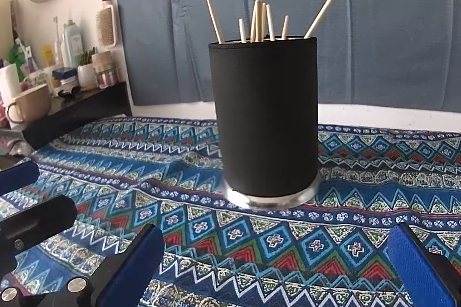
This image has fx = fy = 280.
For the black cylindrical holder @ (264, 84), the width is 10.0 cm.
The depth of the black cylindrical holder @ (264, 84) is 23.5 cm.
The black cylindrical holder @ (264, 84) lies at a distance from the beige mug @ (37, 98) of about 54.0 cm.
